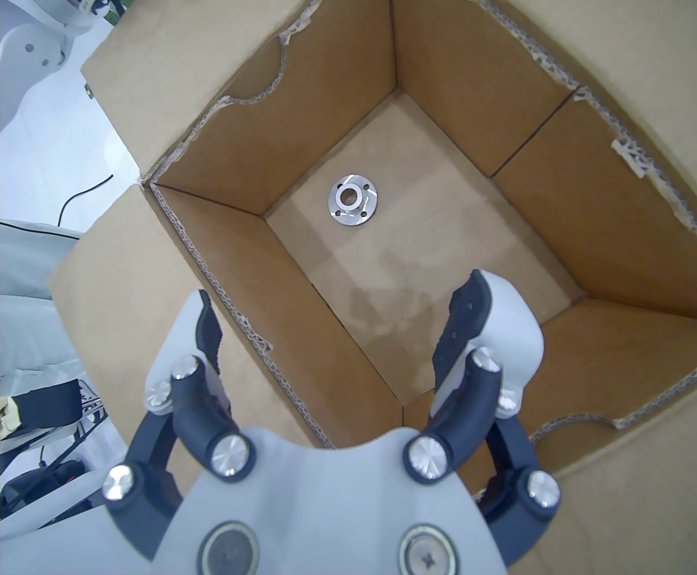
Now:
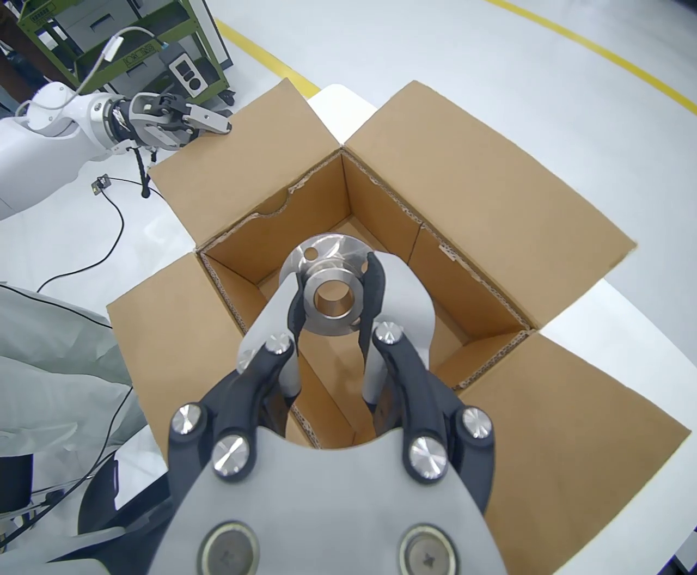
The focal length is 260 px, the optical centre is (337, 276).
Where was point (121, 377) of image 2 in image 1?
hidden
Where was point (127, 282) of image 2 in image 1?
hidden
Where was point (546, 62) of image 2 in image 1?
out of view
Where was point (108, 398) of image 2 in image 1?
hidden
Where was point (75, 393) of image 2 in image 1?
hidden
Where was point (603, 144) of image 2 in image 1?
out of view
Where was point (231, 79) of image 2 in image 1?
out of view
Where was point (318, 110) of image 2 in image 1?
out of view
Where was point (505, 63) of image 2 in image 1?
out of view
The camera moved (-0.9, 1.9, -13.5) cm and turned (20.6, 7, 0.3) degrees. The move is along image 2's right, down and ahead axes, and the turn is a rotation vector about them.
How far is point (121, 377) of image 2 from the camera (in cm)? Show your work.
Match in image 1: hidden, so can't triangulate
Estimated depth: about 72.3 cm
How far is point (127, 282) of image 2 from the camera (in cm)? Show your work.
Match in image 1: hidden, so can't triangulate
Estimated depth: about 123.1 cm
